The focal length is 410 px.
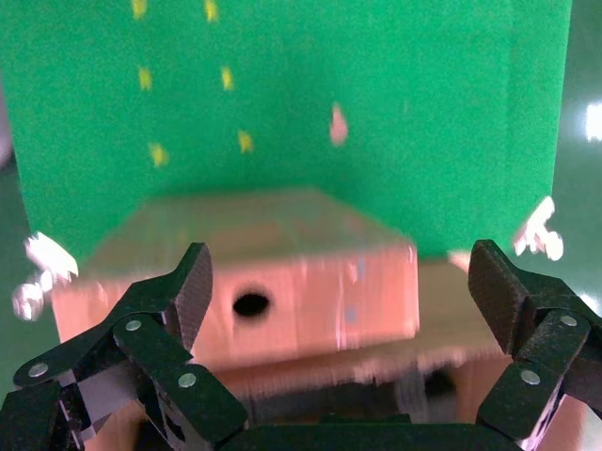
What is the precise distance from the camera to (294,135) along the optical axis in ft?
1.348

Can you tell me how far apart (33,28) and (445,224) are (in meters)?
0.438

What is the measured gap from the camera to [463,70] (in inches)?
16.39

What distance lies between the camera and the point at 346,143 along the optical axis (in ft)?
1.376

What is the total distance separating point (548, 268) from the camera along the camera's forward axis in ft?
1.647

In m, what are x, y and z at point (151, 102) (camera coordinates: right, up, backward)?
(-0.138, 0.114, -0.386)

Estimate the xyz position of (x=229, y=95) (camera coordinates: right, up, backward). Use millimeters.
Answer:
(-67, 124, -394)

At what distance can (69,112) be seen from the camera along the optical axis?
0.379m

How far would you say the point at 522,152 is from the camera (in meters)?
0.449

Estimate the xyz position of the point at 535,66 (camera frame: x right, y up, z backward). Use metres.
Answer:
(0.249, 0.169, -0.425)

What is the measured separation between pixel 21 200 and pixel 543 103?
0.553 metres

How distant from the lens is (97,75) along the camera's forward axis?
0.375 meters

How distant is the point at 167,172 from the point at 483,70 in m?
0.337

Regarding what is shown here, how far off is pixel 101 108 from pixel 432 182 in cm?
33.7

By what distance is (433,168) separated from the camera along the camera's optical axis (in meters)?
0.439

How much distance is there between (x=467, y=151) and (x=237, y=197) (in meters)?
0.251

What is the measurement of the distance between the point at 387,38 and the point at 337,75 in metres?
0.060

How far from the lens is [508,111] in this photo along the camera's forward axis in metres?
0.434
